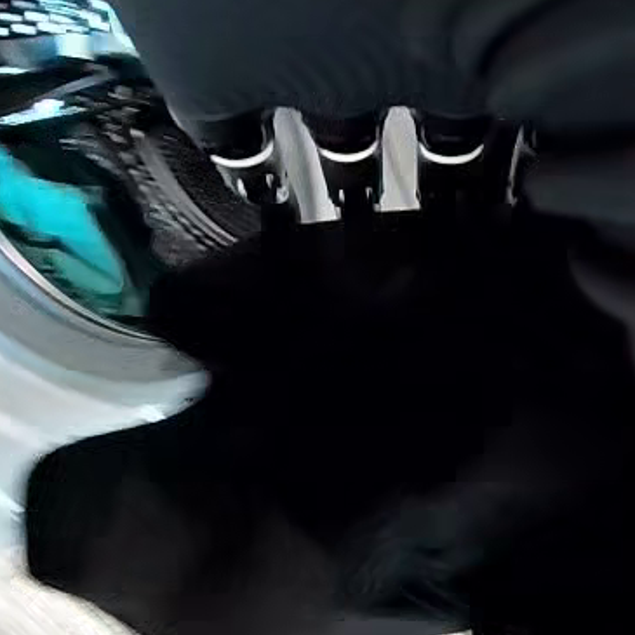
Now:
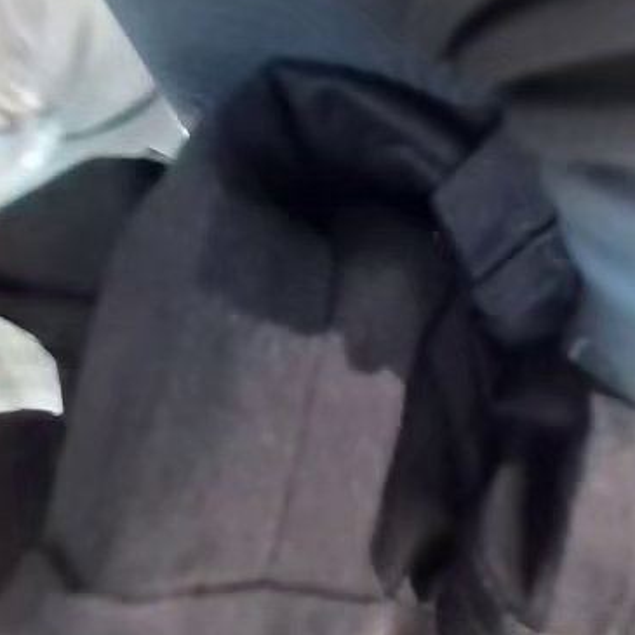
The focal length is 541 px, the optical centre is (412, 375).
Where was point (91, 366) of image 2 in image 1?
moved
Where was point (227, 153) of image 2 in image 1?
moved
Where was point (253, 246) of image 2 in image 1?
moved
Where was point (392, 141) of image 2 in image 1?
moved
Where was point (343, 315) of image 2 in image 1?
moved
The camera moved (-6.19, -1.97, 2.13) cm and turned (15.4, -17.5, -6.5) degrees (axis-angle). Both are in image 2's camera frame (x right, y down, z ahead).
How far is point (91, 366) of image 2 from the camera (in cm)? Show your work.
In image 1: it moved, so can't triangulate
Depth ≈ 6.0 cm
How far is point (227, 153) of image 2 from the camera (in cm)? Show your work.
In image 1: it moved, so can't triangulate
Depth ≈ 7.3 cm
